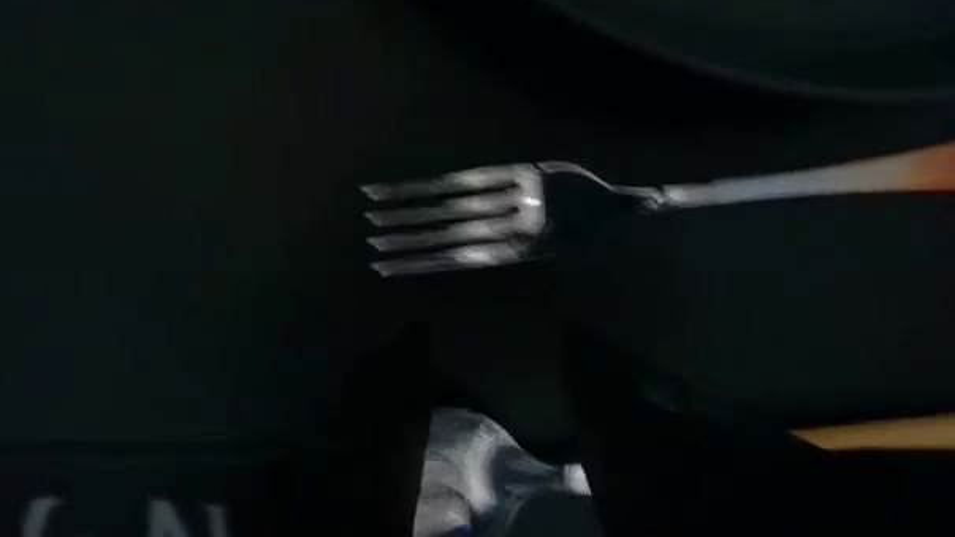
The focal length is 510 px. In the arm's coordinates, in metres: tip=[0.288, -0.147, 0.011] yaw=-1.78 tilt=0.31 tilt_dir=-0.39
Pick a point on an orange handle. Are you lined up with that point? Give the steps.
Orange handle: at (882, 431)
Spot straight below the gripper: (497, 333)
Error right in the image ~ 0.102 m
Error up in the image ~ -0.027 m
Image right, in the arm's axes = (cos(yaw), sin(yaw)) = (cos(-1.78), sin(-1.78)) = (-0.208, -0.978)
Image up, in the arm's axes = (-sin(yaw), cos(yaw)) = (0.978, -0.208)
Move = error right * image right + error up * image up = 0.102 * (-0.208, -0.978) + (-0.027) * (0.978, -0.208) = (-0.048, -0.094) m
Goal = tip + move = (0.288, -0.147) + (-0.048, -0.094) = (0.240, -0.241) m
Distance to move = sqrt((-0.048)**2 + (-0.094)**2) = 0.106 m
Lined up (within 0.02 m)? 0.106 >= 0.02, so no
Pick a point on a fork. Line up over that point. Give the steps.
Fork: at (455, 219)
Spot straight below the gripper: (497, 333)
Error right in the image ~ -0.010 m
Error up in the image ~ 0.028 m
Image right, in the arm's axes = (cos(yaw), sin(yaw)) = (cos(-1.78), sin(-1.78)) = (-0.208, -0.978)
Image up, in the arm's axes = (-sin(yaw), cos(yaw)) = (0.978, -0.208)
Move = error right * image right + error up * image up = -0.010 * (-0.208, -0.978) + 0.028 * (0.978, -0.208) = (0.029, 0.004) m
Goal = tip + move = (0.288, -0.147) + (0.029, 0.004) = (0.317, -0.143) m
Distance to move = sqrt(0.029**2 + 0.004**2) = 0.029 m
Already lined up (within 0.02 m)? 0.029 >= 0.02, so no
